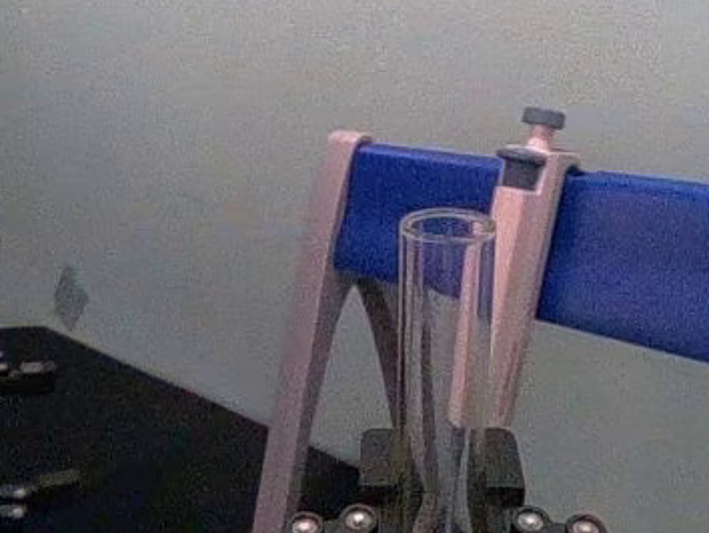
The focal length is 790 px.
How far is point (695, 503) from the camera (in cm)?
44.6
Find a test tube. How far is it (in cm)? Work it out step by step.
Position in the image: (457, 391)
Endpoints: (399, 409), (489, 410)
Size in pixels = sqrt((489 - 399)^2 + (410 - 409)^2) = 90 px
Real size: about 1.6 cm
Depth = focal length * real size / size in pixels = 790 * 1.6 / 90 = 14.0 cm
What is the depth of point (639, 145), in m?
0.435
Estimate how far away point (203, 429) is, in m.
0.661
